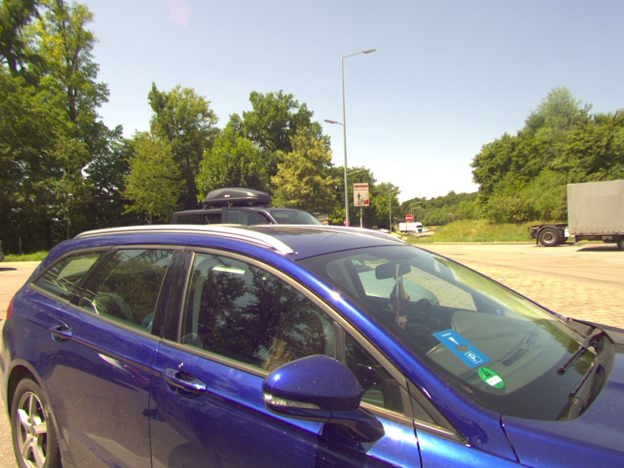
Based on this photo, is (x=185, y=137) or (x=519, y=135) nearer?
(x=185, y=137)

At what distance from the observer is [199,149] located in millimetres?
49080

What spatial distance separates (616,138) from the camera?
3907 cm

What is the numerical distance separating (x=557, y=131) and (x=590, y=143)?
9.77 m

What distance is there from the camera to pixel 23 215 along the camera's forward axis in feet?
90.3

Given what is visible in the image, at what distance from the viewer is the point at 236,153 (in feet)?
115

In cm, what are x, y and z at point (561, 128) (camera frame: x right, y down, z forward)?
(2570, -1069, 4598)

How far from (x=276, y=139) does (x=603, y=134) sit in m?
45.6

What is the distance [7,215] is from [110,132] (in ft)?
62.4

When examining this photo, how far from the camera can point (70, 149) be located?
958 inches

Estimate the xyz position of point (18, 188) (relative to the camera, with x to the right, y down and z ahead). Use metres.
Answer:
(-17.24, -2.60, 23.79)

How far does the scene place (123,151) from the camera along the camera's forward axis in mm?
40491

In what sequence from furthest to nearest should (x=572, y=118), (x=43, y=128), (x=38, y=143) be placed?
(x=572, y=118)
(x=43, y=128)
(x=38, y=143)

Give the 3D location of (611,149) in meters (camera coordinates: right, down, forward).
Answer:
(24.64, -6.86, 37.04)

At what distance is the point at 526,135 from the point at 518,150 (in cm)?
592

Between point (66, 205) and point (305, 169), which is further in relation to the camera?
point (66, 205)

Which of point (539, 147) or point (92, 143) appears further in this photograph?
point (539, 147)

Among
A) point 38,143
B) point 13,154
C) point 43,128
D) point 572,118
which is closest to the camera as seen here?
point 13,154

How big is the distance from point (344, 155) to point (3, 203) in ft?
67.2

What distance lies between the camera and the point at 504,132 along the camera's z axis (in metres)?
49.4

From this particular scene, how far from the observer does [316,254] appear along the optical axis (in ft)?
8.41

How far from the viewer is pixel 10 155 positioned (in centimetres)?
2369

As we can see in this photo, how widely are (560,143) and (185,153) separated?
1516 inches
